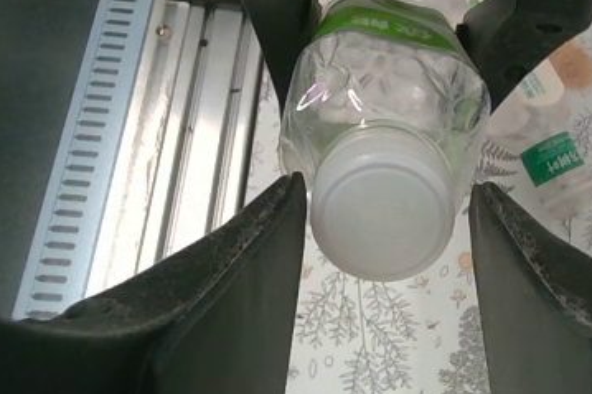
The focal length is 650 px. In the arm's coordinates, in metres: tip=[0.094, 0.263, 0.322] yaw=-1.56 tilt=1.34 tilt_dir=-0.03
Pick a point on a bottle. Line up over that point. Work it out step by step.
Bottle: at (388, 98)
Going straight down, the gripper lands at: (386, 194)
Offset right in the image ≈ 0.000 m
Offset up in the image ≈ 0.026 m
Image right, in the arm's axes = (cos(yaw), sin(yaw)) = (cos(-1.56), sin(-1.56)) = (0.011, -1.000)
Image up, in the arm's axes = (-sin(yaw), cos(yaw)) = (1.000, 0.011)
Move = offset right × image right + offset up × image up = 0.000 × (0.011, -1.000) + 0.026 × (1.000, 0.011) = (0.026, 0.000) m
Target = tip + move = (0.094, 0.263) + (0.026, 0.000) = (0.120, 0.263) m
Length of the move = √(0.026² + 0.000²) = 0.026 m
Already lined up (within 0.02 m)? 0.026 ≥ 0.02, so no
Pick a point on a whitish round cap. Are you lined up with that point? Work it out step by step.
Whitish round cap: at (381, 200)
Going straight down, the gripper lands at: (386, 194)
Offset right in the image ≈ -0.003 m
Offset up in the image ≈ -0.005 m
Image right, in the arm's axes = (cos(yaw), sin(yaw)) = (cos(-1.56), sin(-1.56)) = (0.011, -1.000)
Image up, in the arm's axes = (-sin(yaw), cos(yaw)) = (1.000, 0.011)
Move = offset right × image right + offset up × image up = -0.003 × (0.011, -1.000) + (-0.005) × (1.000, 0.011) = (-0.005, 0.003) m
Target = tip + move = (0.094, 0.263) + (-0.005, 0.003) = (0.089, 0.266) m
Length of the move = √((-0.005)² + 0.003²) = 0.006 m
Lined up (within 0.02 m)? 0.006 < 0.02, so yes
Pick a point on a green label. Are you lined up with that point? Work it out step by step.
Green label: at (549, 159)
Going straight down, the gripper lands at: (386, 194)
Offset right in the image ≈ 0.161 m
Offset up in the image ≈ 0.129 m
Image right, in the arm's axes = (cos(yaw), sin(yaw)) = (cos(-1.56), sin(-1.56)) = (0.011, -1.000)
Image up, in the arm's axes = (-sin(yaw), cos(yaw)) = (1.000, 0.011)
Move = offset right × image right + offset up × image up = 0.161 × (0.011, -1.000) + 0.129 × (1.000, 0.011) = (0.131, -0.160) m
Target = tip + move = (0.094, 0.263) + (0.131, -0.160) = (0.225, 0.103) m
Length of the move = √(0.131² + (-0.160)²) = 0.207 m
Lined up (within 0.02 m)? 0.207 ≥ 0.02, so no
